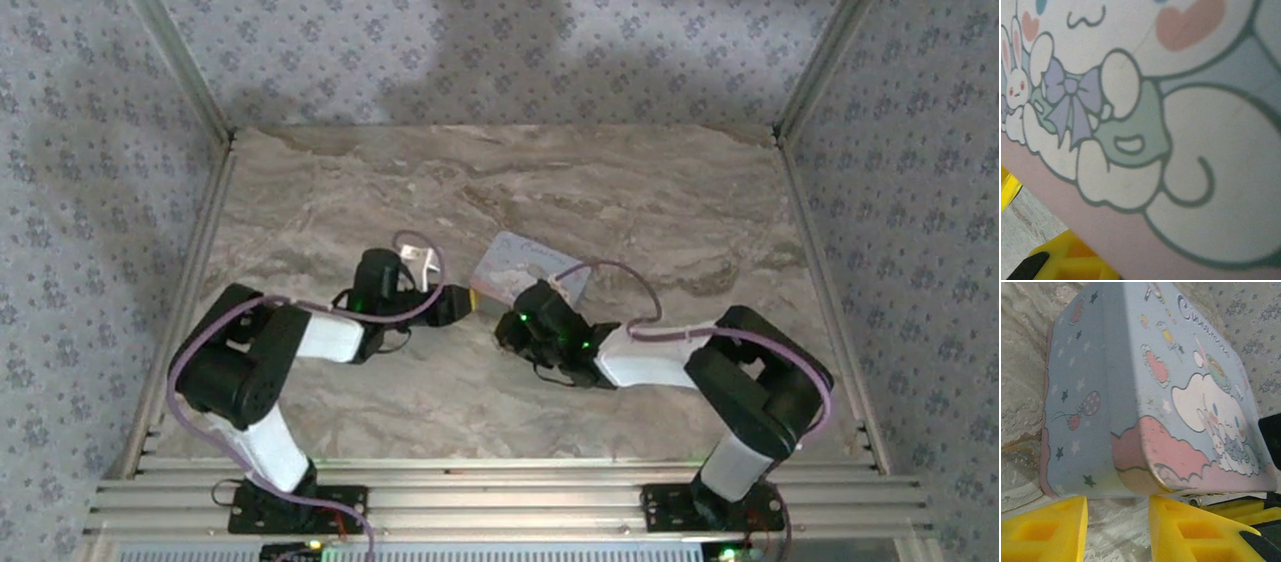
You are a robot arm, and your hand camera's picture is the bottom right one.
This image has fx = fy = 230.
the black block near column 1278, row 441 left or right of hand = Right.
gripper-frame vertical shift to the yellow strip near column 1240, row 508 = Down: 5 centimeters.
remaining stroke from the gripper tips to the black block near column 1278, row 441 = 7 centimeters.
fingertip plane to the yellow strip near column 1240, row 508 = 4 centimeters.
